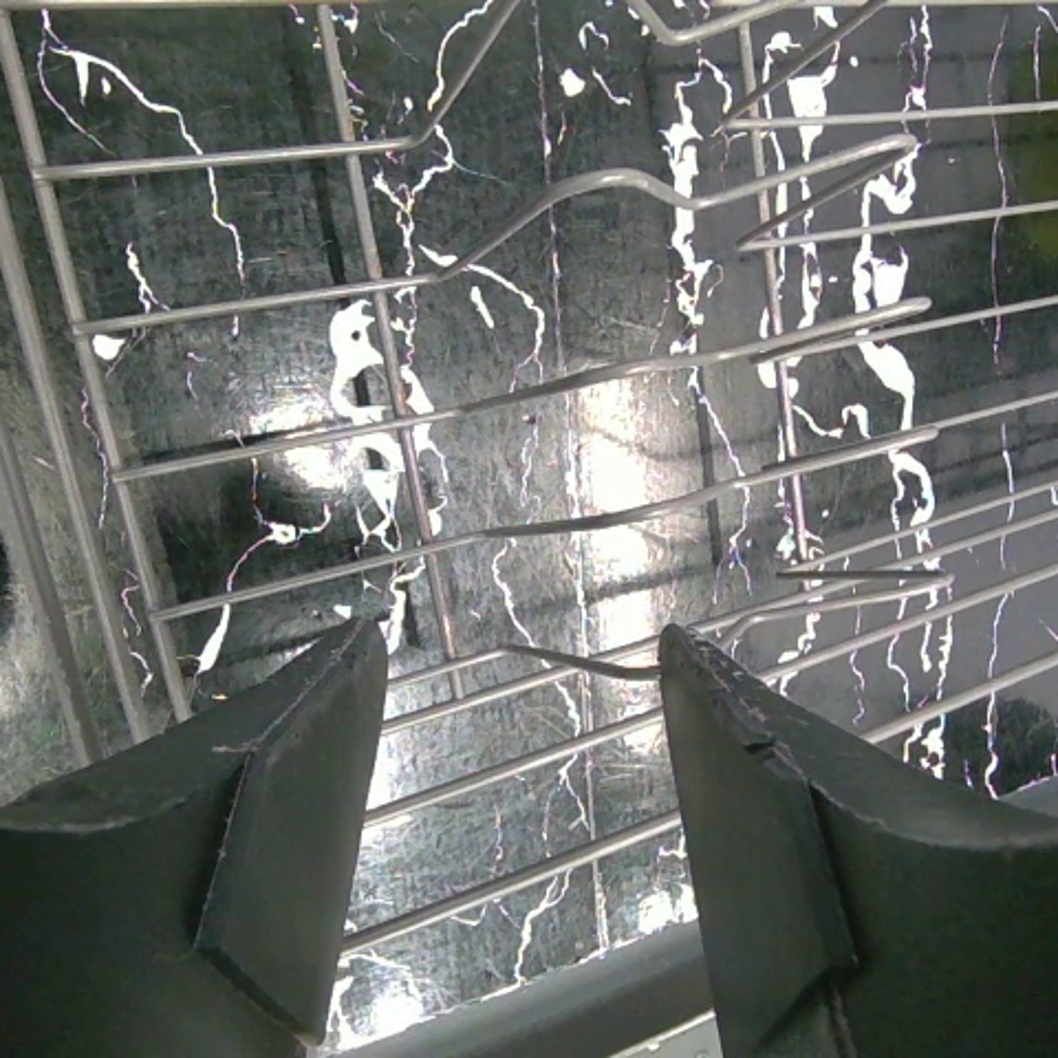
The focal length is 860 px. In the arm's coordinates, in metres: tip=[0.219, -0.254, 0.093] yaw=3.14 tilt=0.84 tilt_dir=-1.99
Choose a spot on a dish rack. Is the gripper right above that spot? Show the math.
Dish rack: pixel (790, 199)
Spot straight below the gripper: (391, 575)
Offset right in the image ≈ 0.123 m
Offset up in the image ≈ 0.109 m
Image right, in the arm's axes = (cos(yaw), sin(yaw)) = (cos(3.14), sin(3.14)) = (-1.000, 0.002)
Image up, in the arm's axes = (-sin(yaw), cos(yaw)) = (-0.002, -1.000)
Move = offset right × image right + offset up × image up = 0.123 × (-1.000, 0.002) + 0.109 × (-0.002, -1.000) = (-0.123, -0.109) m
Goal = tip + move = (0.219, -0.254) + (-0.123, -0.109) = (0.096, -0.363) m
Distance to move = √((-0.123)² + (-0.109)²) = 0.164 m
Lined up (within 0.02 m)? 0.164 ≥ 0.02, so no
